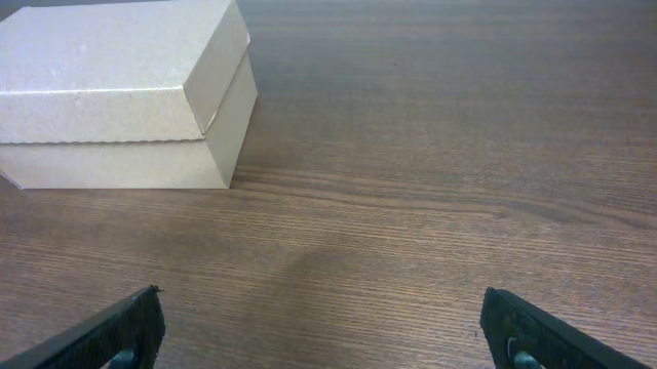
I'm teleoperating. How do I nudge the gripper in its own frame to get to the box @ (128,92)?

Left by 0.123m, up by 0.037m and forward by 0.138m

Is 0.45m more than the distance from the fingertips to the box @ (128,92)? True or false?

True

